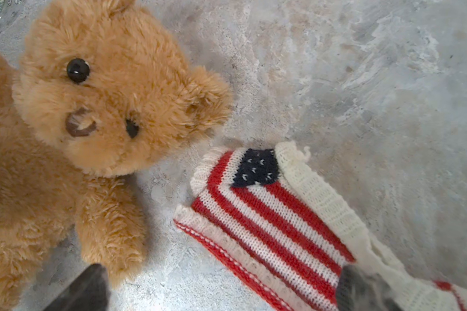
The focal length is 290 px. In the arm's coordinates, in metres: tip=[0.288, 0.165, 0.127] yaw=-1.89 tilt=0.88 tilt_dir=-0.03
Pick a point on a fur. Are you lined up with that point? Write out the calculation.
Fur: pixel (4, 176)
Spot straight below the gripper: (268, 257)
Error right in the image ≈ -0.156 m
Error up in the image ≈ 0.049 m
Image right, in the arm's axes = (cos(yaw), sin(yaw)) = (cos(-1.89), sin(-1.89)) = (-0.314, -0.949)
Image up, in the arm's axes = (-sin(yaw), cos(yaw)) = (0.949, -0.314)
Move = error right × image right + error up × image up = -0.156 × (-0.314, -0.949) + 0.049 × (0.949, -0.314) = (0.095, 0.133) m
New position = tip + move = (0.288, 0.165) + (0.095, 0.133) = (0.383, 0.298) m
Length of the move = √(0.095² + 0.133²) = 0.163 m
Lined up (within 0.02 m)? 0.163 ≥ 0.02, so no
